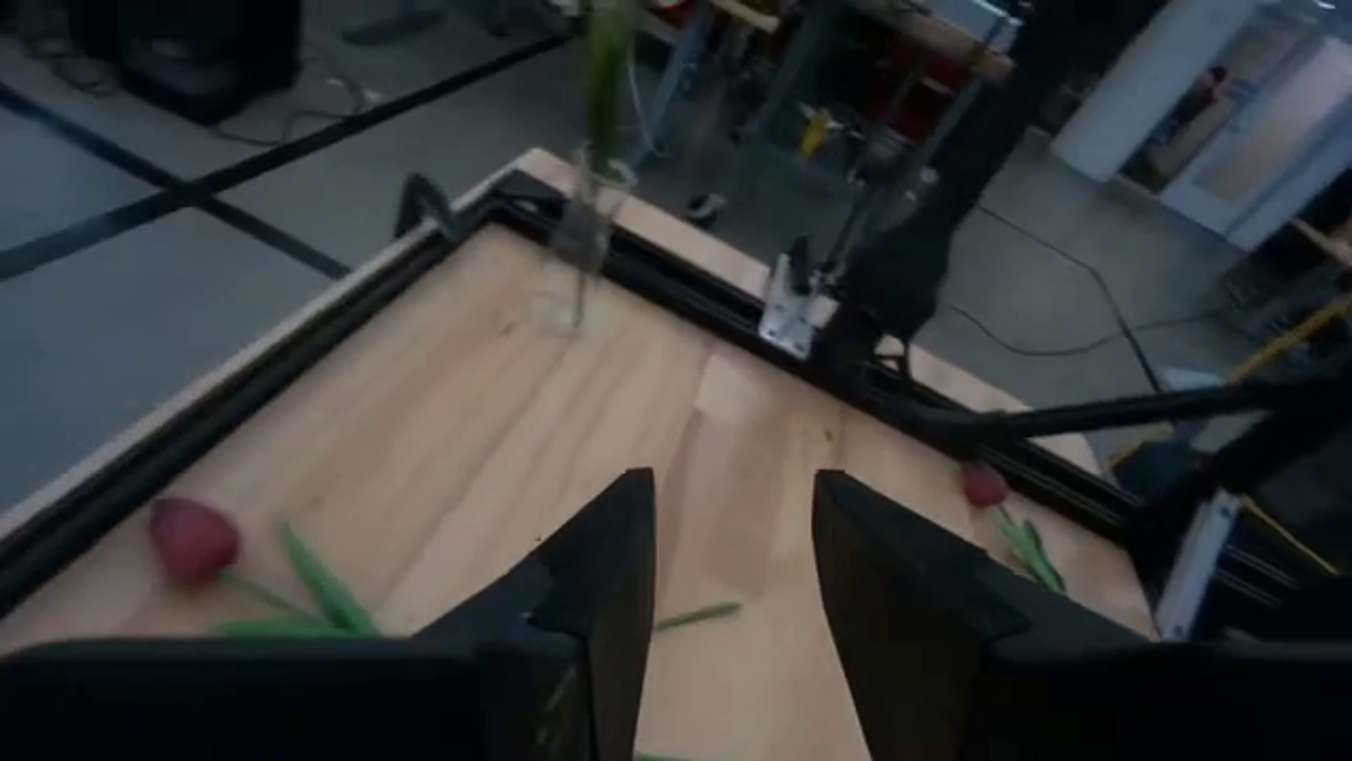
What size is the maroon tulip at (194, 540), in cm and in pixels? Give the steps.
Physical span: about 3.9 cm
Endpoints: (194, 502), (194, 584)
Apparent span = 584 - 502 = 82 px
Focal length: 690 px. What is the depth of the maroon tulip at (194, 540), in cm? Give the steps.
Depth = focal length * physical span / apparent span = 690 * 3.9 / 82 = 32.8 cm
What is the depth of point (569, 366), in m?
0.556
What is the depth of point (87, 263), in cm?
148.4
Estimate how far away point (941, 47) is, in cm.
222.4
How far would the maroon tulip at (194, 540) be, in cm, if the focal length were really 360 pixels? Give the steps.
Depth = focal length * physical span / apparent span = 360 * 3.9 / 82 = 17.1 cm
